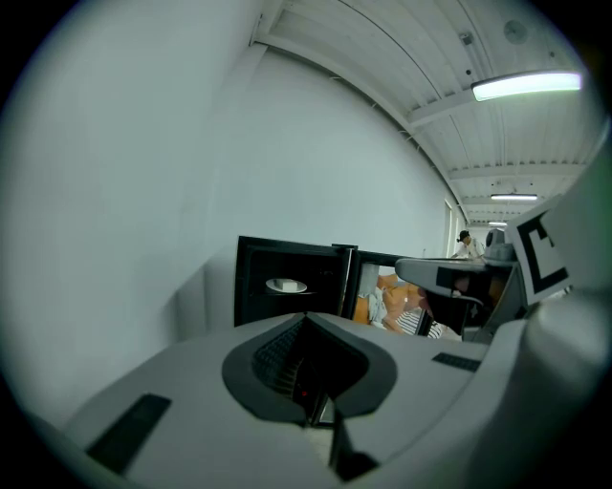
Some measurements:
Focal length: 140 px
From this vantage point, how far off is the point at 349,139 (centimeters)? 106.8 centimeters
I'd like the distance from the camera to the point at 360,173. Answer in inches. 44.7 inches
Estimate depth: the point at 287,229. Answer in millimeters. 886 millimeters
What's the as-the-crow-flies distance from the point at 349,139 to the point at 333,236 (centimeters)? 87.2 centimeters
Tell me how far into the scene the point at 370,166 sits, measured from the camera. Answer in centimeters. 118.7 centimeters
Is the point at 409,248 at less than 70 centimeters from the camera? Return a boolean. false
